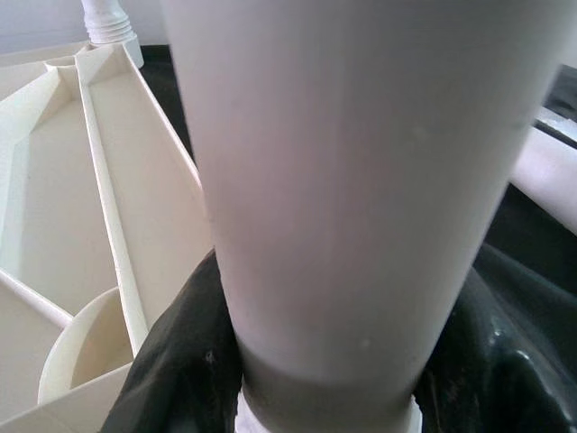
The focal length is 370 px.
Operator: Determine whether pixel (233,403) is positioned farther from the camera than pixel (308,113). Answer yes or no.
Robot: Yes
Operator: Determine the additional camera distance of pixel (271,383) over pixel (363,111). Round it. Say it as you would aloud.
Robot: Two centimetres
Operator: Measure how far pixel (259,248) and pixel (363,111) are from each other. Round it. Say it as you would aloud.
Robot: Two centimetres
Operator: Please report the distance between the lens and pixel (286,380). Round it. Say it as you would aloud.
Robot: Six centimetres
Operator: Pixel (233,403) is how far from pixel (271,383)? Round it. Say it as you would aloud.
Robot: One centimetre
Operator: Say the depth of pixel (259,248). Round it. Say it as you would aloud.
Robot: Five centimetres
